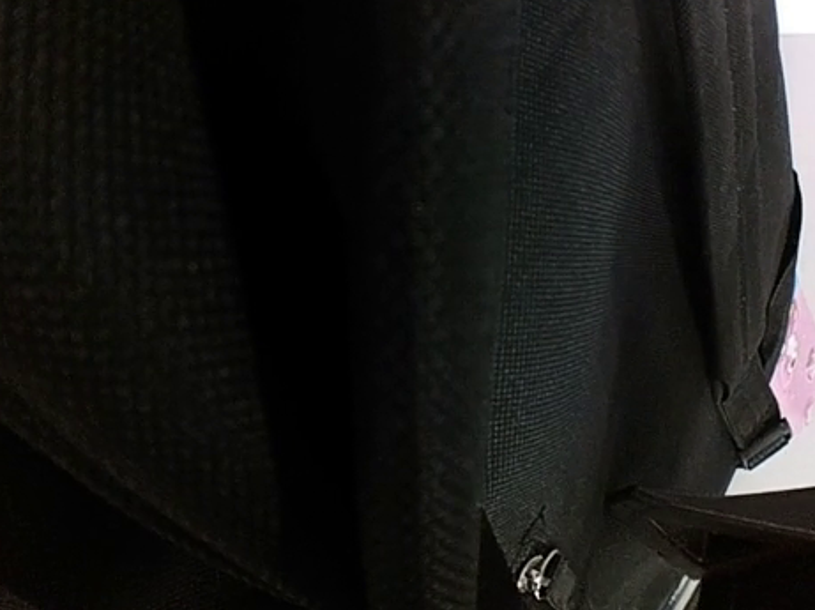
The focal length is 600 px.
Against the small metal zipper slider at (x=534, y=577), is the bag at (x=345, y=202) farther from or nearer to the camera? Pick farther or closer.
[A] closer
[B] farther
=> [A]
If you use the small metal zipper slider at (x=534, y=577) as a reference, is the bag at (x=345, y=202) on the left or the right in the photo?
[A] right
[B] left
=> [B]
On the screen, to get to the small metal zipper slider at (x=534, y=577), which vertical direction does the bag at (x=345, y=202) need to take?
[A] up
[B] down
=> [B]
